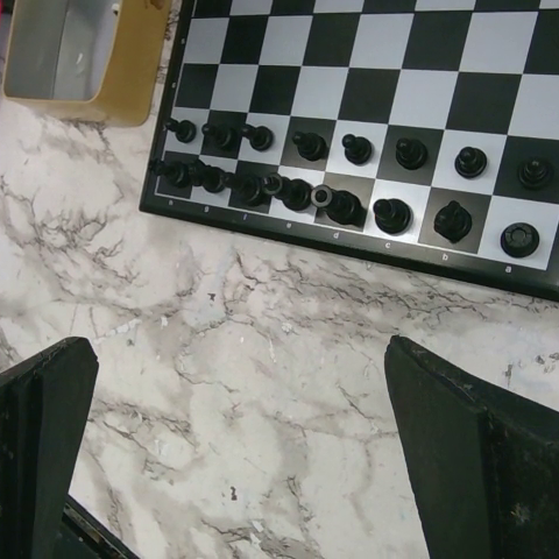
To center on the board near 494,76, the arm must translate right.
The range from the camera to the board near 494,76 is 26.3 cm.
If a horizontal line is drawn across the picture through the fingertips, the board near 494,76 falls above it.
